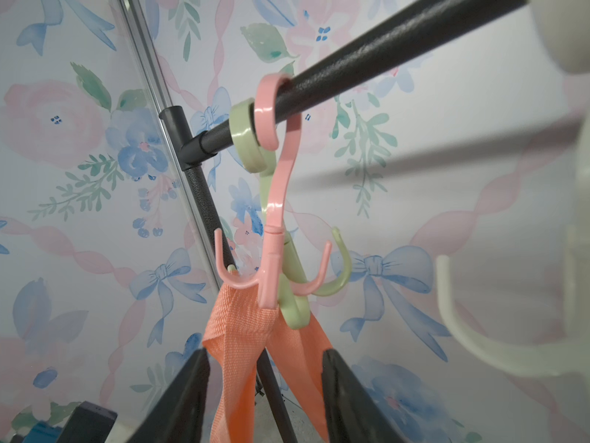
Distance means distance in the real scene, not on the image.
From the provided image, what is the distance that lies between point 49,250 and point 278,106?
1.645ft

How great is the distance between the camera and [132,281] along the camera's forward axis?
0.484 m

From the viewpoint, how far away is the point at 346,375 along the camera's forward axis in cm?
7.7

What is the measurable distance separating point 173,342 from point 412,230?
1.782ft

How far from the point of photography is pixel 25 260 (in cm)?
36.1

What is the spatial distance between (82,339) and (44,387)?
3.14 inches

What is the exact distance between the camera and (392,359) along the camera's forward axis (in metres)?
0.406

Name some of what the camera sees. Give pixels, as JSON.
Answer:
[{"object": "pink plastic hook", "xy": [274, 214]}, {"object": "pale green plastic hook", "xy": [287, 276]}]

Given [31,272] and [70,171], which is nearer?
[31,272]

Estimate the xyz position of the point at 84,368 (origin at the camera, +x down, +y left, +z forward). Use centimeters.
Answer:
(25.4, 38.9, 41.7)

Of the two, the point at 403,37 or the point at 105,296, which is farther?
the point at 105,296

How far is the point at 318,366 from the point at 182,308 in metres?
0.502

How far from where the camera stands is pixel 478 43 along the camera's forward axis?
24.0 centimetres

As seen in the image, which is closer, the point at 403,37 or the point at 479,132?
the point at 403,37

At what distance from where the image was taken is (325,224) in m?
0.403

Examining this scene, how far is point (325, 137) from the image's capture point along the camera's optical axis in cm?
35.5

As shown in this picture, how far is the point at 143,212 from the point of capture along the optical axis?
19.91 inches

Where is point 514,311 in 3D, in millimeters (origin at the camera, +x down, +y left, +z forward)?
(89, -231, 289)
